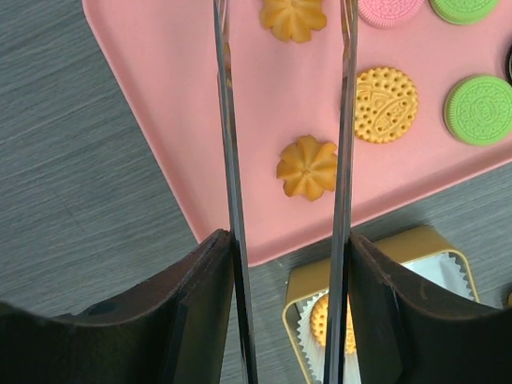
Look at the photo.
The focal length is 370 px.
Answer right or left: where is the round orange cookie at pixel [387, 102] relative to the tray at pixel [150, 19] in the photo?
right

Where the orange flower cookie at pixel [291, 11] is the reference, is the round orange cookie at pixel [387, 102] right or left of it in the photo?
right

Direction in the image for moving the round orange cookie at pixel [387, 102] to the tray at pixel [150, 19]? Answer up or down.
up

